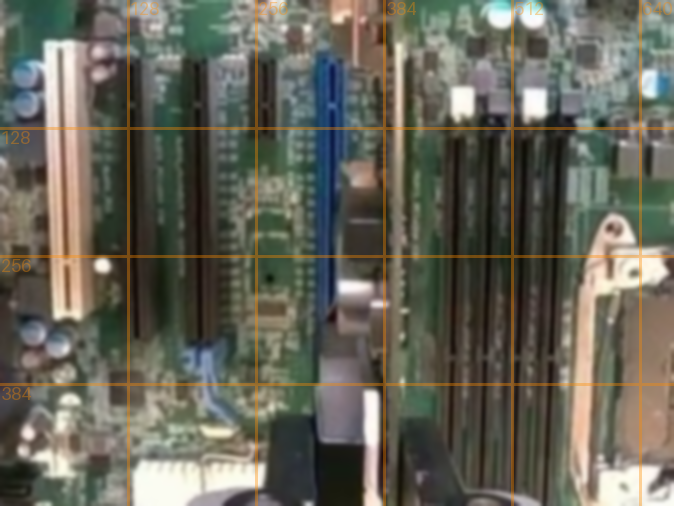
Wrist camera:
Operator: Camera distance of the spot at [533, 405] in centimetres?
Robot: 29 cm
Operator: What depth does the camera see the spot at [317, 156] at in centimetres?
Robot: 27 cm
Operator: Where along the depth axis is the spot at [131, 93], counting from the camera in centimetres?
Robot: 26 cm
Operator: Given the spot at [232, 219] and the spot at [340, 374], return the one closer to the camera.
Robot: the spot at [340, 374]
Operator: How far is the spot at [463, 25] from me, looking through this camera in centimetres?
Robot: 27 cm
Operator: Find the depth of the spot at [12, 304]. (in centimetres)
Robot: 28 cm
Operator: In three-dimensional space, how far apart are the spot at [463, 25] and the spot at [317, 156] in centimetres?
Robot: 6 cm
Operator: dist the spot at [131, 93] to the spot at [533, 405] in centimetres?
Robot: 16 cm
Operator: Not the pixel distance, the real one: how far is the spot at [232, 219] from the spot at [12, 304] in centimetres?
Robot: 8 cm
